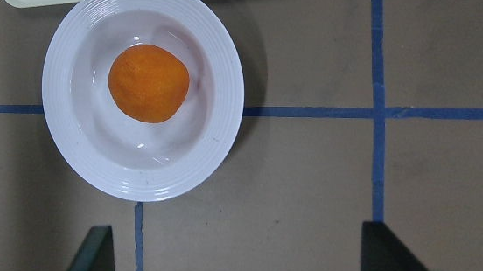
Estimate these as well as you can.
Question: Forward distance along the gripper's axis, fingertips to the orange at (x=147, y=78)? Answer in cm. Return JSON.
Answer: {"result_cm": 20.9}

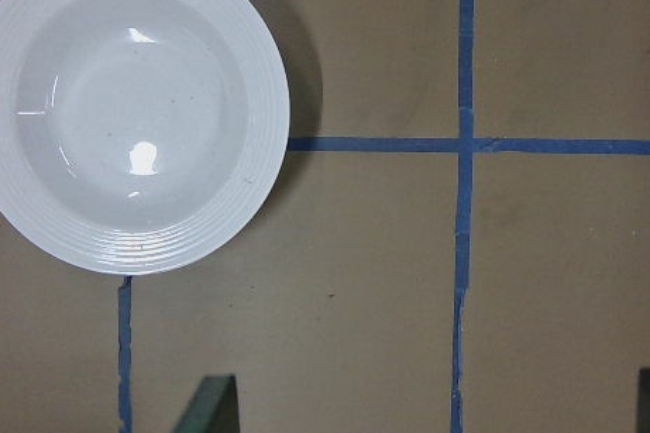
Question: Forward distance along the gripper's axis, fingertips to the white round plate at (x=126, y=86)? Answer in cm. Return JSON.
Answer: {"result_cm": 31.1}

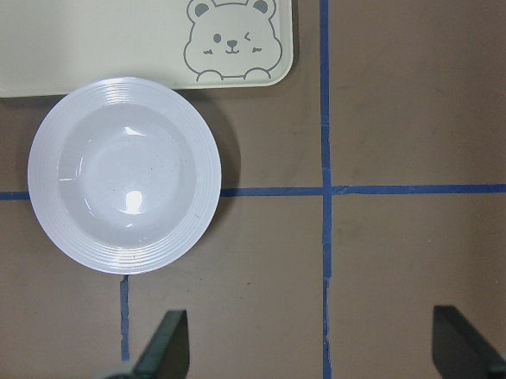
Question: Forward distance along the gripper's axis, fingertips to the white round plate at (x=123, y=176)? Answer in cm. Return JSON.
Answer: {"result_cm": 32.0}

